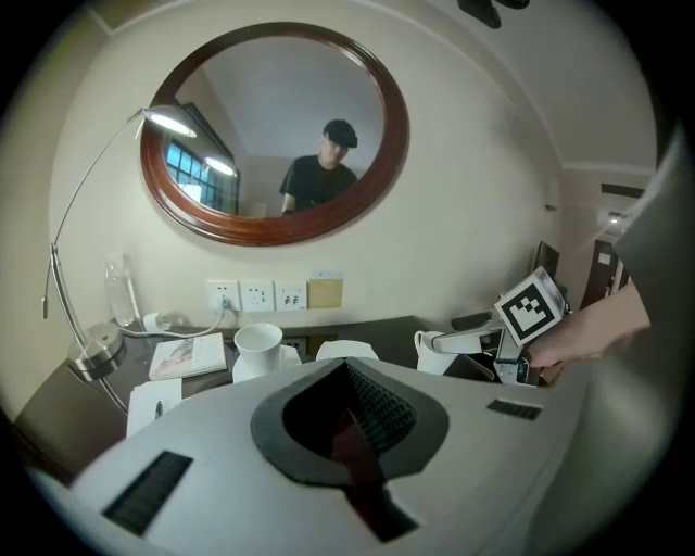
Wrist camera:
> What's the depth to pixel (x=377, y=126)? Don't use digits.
fifteen inches
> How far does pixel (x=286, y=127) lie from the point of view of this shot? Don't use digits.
thirteen inches
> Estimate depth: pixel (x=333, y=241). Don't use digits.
eighteen inches
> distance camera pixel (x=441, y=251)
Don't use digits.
twenty-three inches
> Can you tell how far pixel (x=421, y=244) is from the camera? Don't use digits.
twenty-one inches
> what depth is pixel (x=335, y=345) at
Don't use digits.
fifteen inches
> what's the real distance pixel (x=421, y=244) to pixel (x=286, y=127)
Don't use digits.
twenty-two inches
